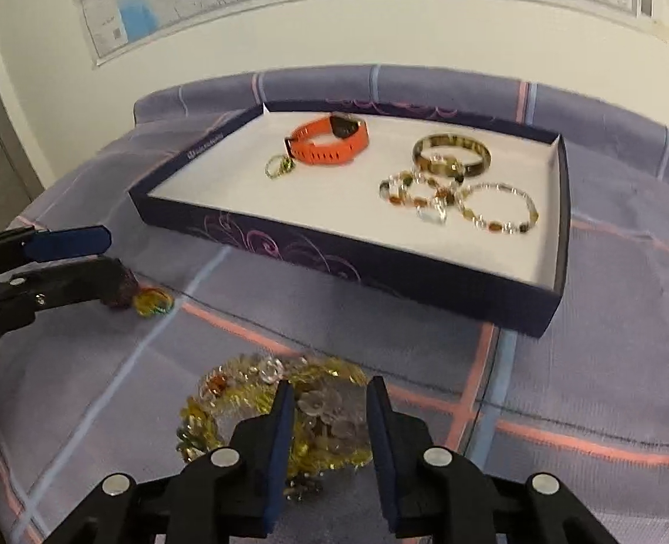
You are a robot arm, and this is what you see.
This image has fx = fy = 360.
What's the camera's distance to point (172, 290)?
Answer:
20.3 centimetres.
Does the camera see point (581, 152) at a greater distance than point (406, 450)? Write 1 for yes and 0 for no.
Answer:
1
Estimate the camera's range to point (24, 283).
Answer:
10.7 centimetres.
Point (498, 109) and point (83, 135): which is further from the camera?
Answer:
Point (83, 135).
